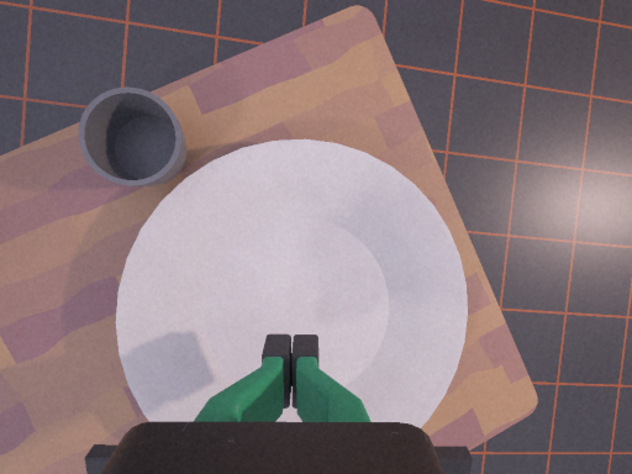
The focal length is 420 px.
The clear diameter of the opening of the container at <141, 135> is 3.6 centimetres.
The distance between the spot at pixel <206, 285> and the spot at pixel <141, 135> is 8.0 centimetres.
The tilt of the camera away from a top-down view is 9°.
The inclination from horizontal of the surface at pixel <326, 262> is 0°.
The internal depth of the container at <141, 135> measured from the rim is 3.1 centimetres.
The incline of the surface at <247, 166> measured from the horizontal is 22°.
